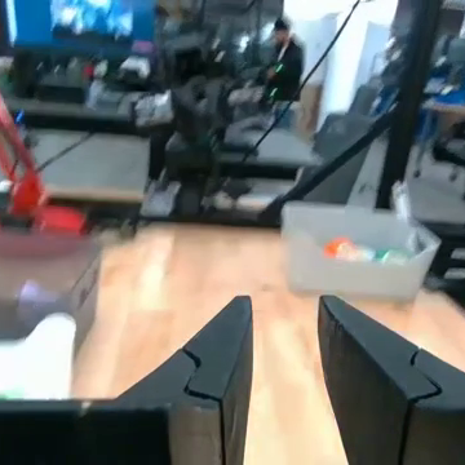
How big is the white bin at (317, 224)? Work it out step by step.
Physical size: about 18.9 cm
Edges: (285, 244), (431, 259)
Size in pixels = sqrt((431 - 285)^2 + (259 - 244)^2) = 147 px
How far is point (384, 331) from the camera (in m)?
0.082
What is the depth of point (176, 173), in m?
0.733
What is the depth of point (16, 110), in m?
0.974
